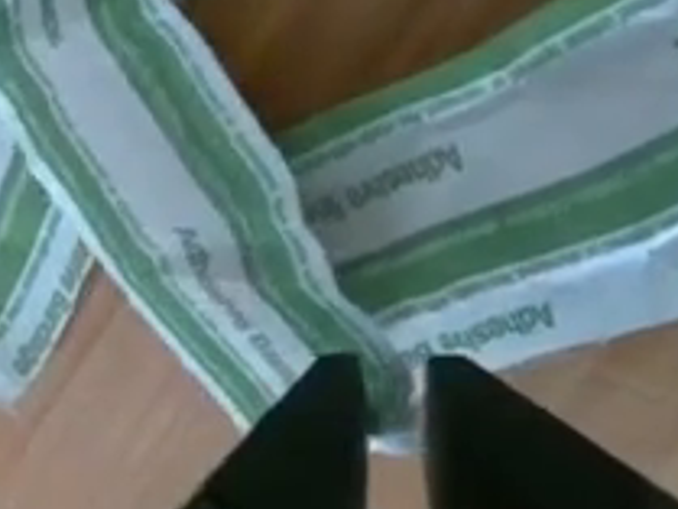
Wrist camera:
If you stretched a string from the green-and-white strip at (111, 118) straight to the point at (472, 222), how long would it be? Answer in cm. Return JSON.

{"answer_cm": 4.0}

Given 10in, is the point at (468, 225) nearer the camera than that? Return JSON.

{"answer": true}

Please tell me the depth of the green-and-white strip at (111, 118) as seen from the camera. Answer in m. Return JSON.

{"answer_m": 0.113}

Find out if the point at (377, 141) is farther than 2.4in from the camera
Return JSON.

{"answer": true}

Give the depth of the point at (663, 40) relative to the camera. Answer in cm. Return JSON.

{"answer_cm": 9.6}

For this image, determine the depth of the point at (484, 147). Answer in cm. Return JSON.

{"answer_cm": 10.6}

